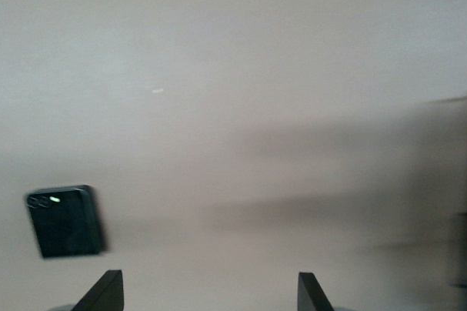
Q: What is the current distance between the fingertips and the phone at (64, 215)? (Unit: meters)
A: Around 0.241 meters
